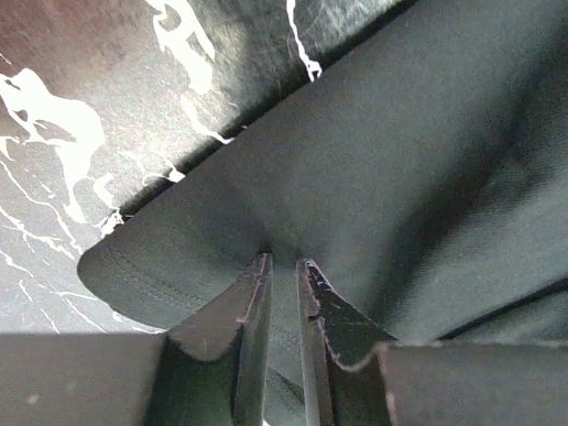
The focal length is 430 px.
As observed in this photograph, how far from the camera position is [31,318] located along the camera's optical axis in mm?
200

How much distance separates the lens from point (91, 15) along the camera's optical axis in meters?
0.117

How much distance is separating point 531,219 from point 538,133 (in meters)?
0.025

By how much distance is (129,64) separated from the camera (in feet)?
0.409

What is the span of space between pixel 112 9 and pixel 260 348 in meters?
0.097

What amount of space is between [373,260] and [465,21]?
8.0cm

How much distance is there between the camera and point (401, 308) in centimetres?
14.8

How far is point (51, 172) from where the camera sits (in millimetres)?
150

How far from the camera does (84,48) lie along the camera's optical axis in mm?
123

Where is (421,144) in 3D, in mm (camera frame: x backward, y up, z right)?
(-126, 20, 41)

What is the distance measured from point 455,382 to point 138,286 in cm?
13.4

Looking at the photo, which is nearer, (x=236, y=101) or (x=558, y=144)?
(x=558, y=144)

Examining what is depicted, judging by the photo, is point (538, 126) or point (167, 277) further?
point (167, 277)

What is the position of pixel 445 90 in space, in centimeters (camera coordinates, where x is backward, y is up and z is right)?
(-11.6, 3.3, 4.4)

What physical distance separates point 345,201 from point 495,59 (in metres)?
0.058

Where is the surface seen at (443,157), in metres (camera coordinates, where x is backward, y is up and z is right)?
(-0.127, 0.016, 0.048)

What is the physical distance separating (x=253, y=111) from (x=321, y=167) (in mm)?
27

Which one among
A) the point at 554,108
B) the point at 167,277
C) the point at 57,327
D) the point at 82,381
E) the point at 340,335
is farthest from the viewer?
the point at 57,327

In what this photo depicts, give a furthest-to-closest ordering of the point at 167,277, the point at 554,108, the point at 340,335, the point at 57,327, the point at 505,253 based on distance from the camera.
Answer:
the point at 57,327 → the point at 167,277 → the point at 505,253 → the point at 554,108 → the point at 340,335

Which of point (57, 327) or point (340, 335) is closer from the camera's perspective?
point (340, 335)

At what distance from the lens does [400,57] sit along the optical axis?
111 millimetres

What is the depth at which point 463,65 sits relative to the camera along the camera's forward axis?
11.1cm

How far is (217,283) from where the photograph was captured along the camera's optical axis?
157 mm
